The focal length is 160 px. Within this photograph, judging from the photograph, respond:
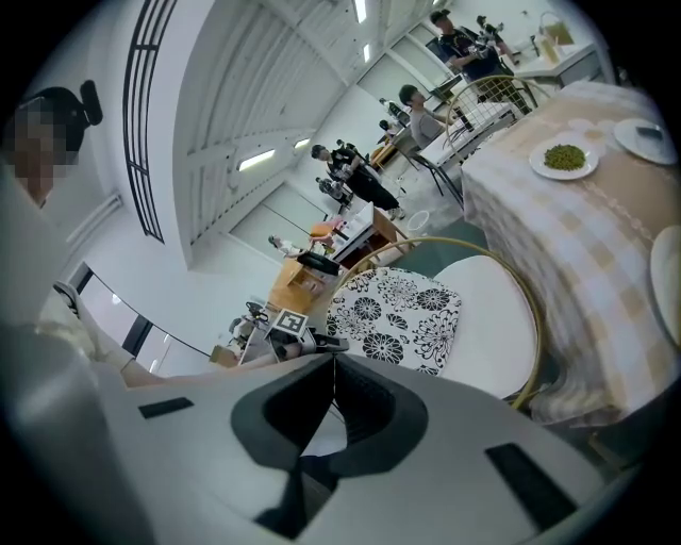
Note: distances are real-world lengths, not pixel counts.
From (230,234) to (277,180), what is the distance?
2716mm

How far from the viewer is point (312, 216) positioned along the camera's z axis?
5237mm

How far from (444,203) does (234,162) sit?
10.840 ft

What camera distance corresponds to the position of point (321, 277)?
324.9 centimetres

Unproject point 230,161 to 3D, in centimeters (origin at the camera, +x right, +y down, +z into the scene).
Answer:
(-176.4, -195.7, 208.8)

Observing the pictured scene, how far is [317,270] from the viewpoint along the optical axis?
3.193m

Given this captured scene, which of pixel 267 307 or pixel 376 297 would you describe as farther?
pixel 267 307

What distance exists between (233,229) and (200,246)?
0.943 meters

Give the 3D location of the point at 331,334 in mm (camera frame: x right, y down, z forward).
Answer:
(-9, 154, 414)

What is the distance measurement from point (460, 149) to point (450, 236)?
1.987ft

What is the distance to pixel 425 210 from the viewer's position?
1.877 m

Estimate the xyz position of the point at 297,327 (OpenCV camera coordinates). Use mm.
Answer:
(-82, 111, 339)

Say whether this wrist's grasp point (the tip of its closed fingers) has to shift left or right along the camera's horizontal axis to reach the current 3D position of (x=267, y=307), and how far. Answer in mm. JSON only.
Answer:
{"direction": "left", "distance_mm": 1109}

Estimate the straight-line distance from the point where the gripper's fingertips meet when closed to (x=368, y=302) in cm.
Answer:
34.6

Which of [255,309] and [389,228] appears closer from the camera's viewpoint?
[389,228]

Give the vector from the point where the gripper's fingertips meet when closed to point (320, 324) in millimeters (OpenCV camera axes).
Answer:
(-172, 557, 1912)

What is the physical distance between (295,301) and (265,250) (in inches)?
62.20

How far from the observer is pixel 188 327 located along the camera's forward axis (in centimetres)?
219.9

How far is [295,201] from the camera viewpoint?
16.610ft

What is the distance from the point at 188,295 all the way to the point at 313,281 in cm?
246.7

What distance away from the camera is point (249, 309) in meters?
2.244

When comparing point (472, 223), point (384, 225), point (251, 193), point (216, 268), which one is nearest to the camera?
point (472, 223)

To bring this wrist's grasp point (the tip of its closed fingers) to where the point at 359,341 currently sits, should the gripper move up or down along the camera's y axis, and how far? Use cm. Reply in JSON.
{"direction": "down", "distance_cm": 11.3}

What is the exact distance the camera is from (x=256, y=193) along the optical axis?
4.054 metres

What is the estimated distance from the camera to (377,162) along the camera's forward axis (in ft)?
13.454

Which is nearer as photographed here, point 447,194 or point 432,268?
point 432,268

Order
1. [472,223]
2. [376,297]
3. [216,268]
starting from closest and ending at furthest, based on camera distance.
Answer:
[376,297] < [472,223] < [216,268]
